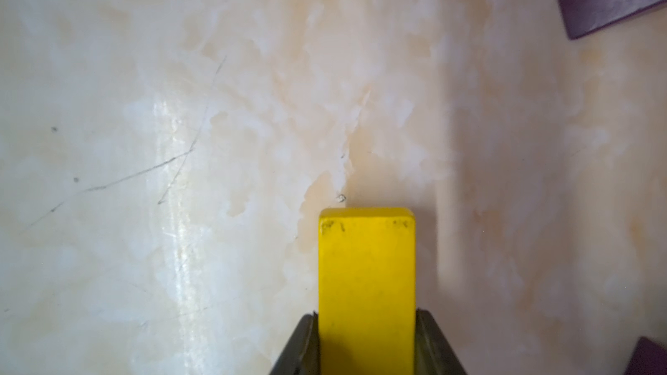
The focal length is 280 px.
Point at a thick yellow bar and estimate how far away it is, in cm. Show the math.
Location: (367, 258)
Edge pixels: (318, 319), (415, 319)
Apparent span = 415 - 318 = 97 px
Physical span ~ 3.0 cm
Distance = focal length * physical span / apparent span = 280 * 3.0 / 97 = 8.7 cm
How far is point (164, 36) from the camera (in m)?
0.101
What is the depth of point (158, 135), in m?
0.102
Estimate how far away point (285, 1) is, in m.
0.106
